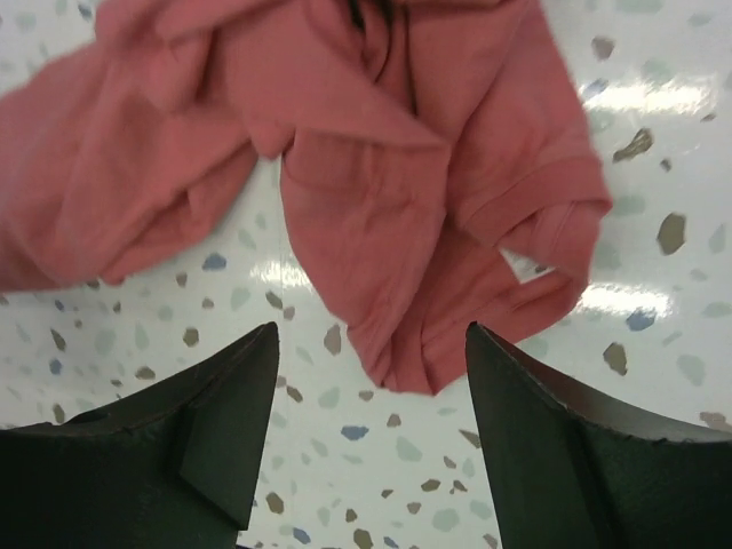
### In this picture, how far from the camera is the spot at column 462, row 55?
7.6 inches

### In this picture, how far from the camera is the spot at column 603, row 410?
3.1 inches

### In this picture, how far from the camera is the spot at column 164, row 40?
8.0 inches

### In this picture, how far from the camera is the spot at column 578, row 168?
7.8 inches

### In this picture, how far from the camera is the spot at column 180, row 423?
3.0 inches

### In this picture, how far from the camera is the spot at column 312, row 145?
8.1 inches

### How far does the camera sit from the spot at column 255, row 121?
8.2 inches

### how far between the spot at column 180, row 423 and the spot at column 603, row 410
2.9 inches

